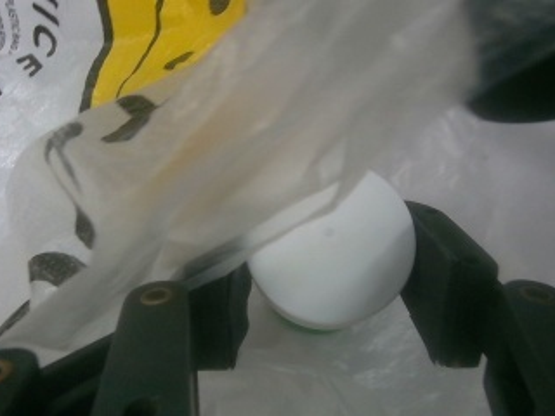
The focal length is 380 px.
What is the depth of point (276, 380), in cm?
11.8
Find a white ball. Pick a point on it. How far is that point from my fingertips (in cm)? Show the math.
Where the fingertips would meet: pixel (320, 233), depth ≈ 11.4 cm
White ball: pixel (335, 264), depth ≈ 7.0 cm
Ahead = object depth − fingertip depth = 7.0 − 11.4 = -4.4 cm
Right of the fingertips ≈ -0.1 cm
Down from the fingertips ≈ 0.3 cm
Total distance = √(ahead² + right² + down²) = √((-4.4)² + (-0.1)² + 0.3²) = 4.4 cm
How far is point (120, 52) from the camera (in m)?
0.172
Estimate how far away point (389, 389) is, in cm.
12.1
